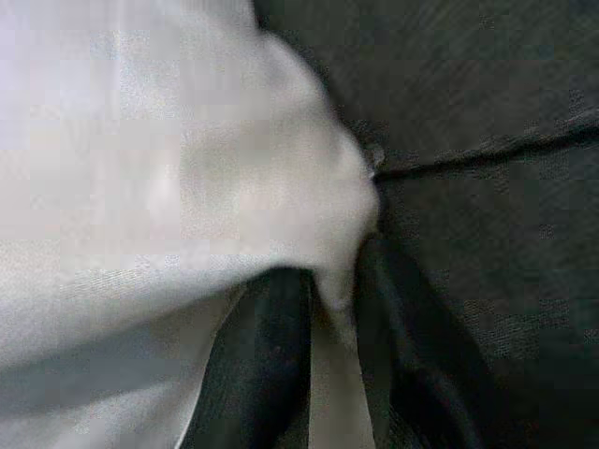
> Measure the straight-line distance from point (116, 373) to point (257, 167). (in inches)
It's about 2.1 inches.
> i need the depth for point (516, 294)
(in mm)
93 millimetres.
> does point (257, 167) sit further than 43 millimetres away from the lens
Yes.
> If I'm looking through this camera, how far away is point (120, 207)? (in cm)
I'd estimate 8.1 centimetres.
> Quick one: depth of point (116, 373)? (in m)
The camera is 0.079 metres from point (116, 373).
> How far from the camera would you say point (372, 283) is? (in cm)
I'd say 7.2 centimetres.
